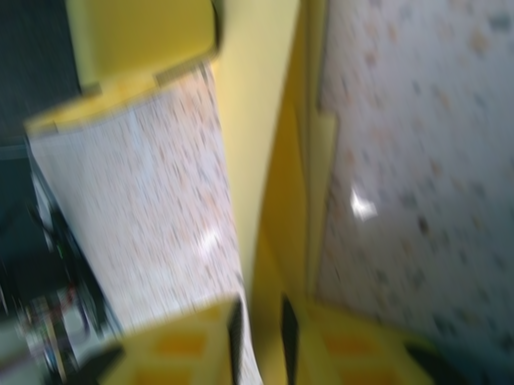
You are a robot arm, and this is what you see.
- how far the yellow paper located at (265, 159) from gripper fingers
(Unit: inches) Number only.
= 1.8
